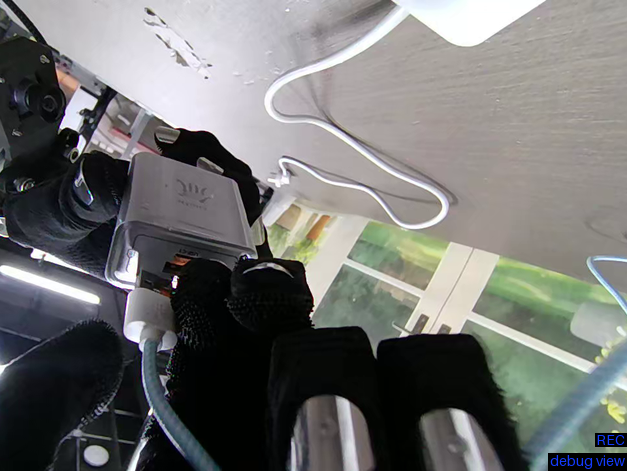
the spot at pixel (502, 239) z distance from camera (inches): 17.1
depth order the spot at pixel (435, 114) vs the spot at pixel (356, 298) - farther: spot at pixel (356, 298)
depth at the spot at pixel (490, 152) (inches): 10.6
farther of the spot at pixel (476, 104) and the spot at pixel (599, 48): spot at pixel (476, 104)
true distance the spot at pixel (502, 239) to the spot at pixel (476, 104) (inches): 9.9
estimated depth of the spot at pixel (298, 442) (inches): 3.0
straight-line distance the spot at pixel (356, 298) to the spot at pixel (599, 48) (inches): 23.1
